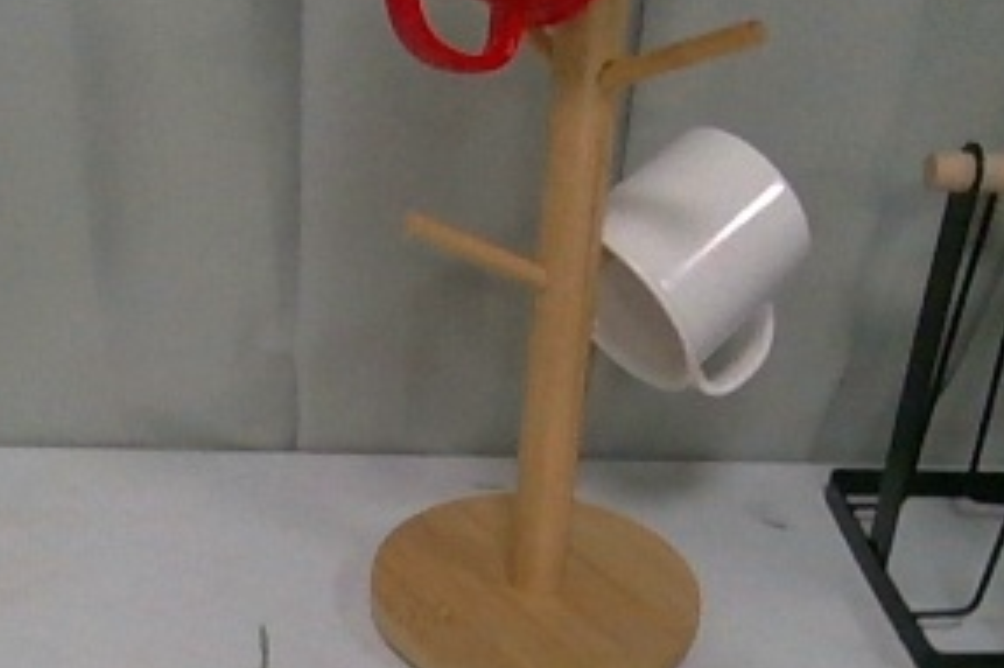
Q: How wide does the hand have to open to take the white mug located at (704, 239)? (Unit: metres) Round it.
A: 0.06 metres
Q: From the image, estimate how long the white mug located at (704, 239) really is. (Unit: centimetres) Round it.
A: 9 centimetres
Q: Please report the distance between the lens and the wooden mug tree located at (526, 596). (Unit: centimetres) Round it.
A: 53 centimetres
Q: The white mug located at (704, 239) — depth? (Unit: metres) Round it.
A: 0.46 metres
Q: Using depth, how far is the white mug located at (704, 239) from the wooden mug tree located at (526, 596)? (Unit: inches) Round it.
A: 6 inches
